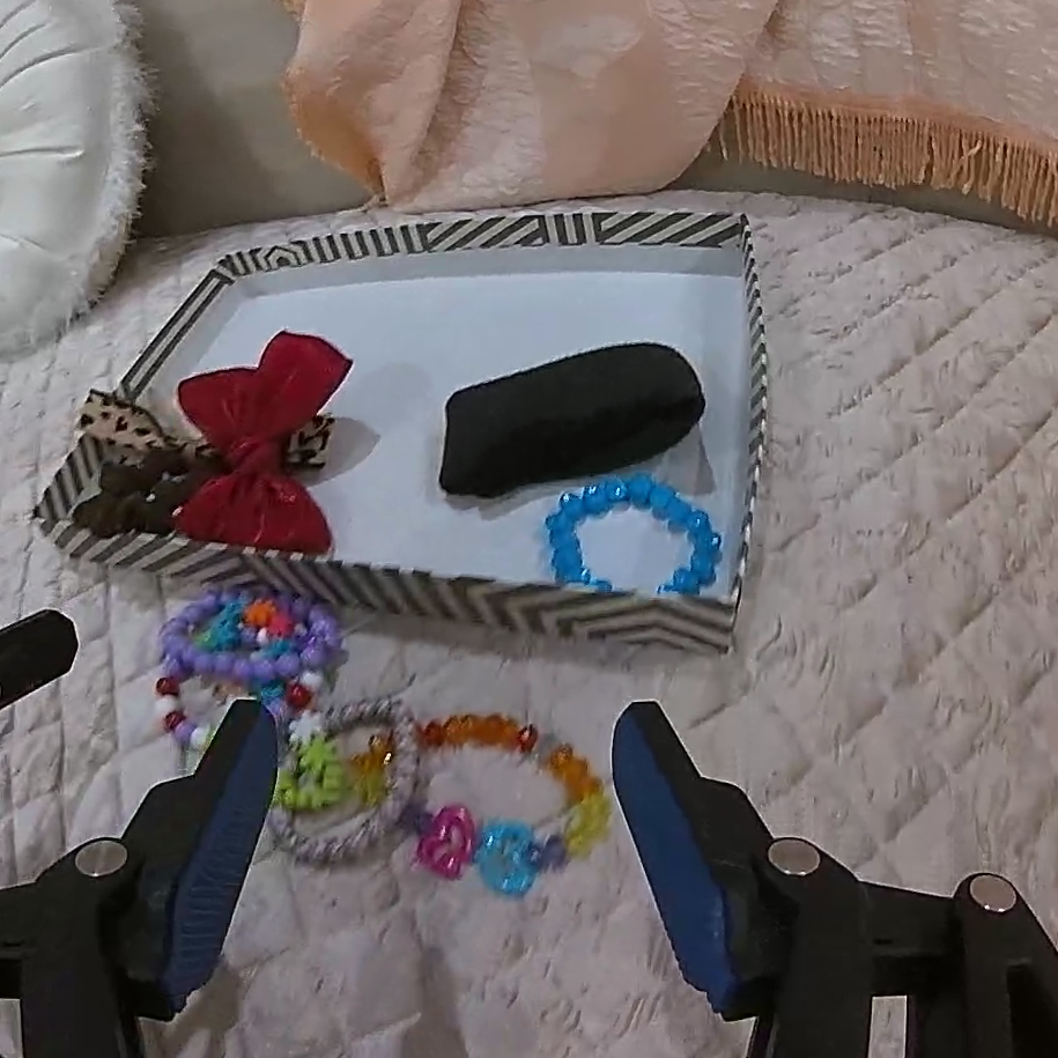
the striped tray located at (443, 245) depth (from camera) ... 15.1 in
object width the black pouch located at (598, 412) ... 1.9 in
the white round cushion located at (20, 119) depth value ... 17.3 in
